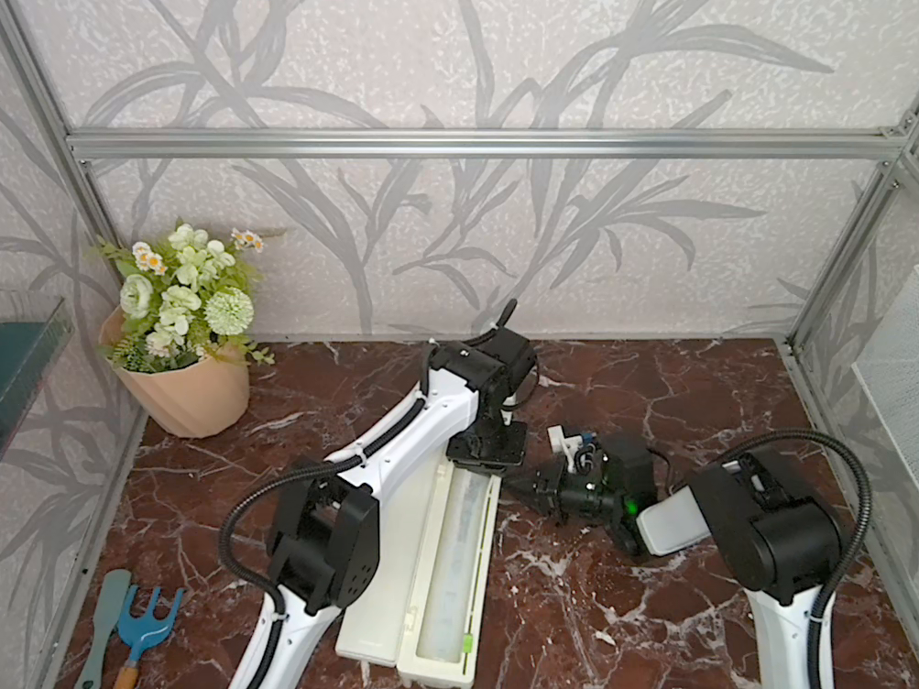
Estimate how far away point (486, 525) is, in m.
0.908
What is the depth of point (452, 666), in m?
0.790
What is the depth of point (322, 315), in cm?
123.5
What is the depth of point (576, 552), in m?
0.968
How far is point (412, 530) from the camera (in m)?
0.892
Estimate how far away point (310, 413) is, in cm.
112.9
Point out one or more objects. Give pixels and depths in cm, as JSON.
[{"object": "terracotta flower pot", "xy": [213, 391], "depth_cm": 97.1}, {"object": "white green artificial flowers", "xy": [212, 280], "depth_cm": 88.7}]
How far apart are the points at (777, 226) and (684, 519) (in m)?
0.625
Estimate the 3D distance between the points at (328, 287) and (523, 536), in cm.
55.0
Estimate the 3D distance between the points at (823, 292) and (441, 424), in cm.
83.9
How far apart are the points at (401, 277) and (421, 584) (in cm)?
54.9
